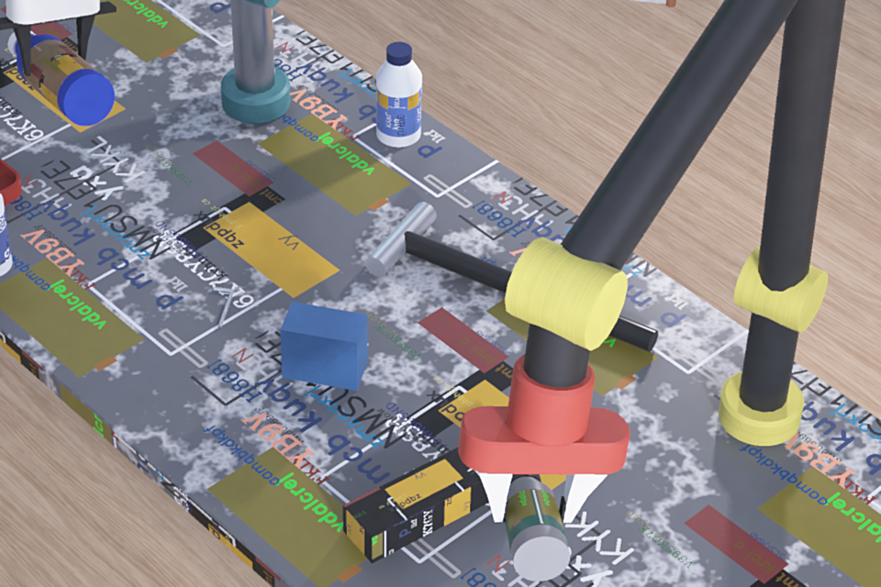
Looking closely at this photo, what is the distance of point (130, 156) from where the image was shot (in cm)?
259.6

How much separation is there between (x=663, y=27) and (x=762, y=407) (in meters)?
1.876

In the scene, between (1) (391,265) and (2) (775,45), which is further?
(2) (775,45)

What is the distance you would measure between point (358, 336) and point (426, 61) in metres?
1.722

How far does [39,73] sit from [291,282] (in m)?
0.416

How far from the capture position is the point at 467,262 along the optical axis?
2.434 meters

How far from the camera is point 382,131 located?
2.612 meters

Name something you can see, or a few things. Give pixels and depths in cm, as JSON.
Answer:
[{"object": "bottle", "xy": [398, 97], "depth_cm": 256.8}, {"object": "box", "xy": [413, 505], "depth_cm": 215.1}]

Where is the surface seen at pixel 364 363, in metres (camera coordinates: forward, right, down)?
(2.336, -0.080, 0.074)

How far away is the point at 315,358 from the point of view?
7.548 feet

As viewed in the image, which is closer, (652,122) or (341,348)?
(652,122)

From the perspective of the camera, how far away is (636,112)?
3844 millimetres

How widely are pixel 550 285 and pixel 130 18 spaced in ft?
4.199

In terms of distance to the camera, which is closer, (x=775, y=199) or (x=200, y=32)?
(x=775, y=199)

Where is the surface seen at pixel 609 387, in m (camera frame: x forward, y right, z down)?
(2.330, 0.178, 0.099)

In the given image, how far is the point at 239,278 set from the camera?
2444 mm

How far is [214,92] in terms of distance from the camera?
2689 millimetres

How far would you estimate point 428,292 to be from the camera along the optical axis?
2.434 meters
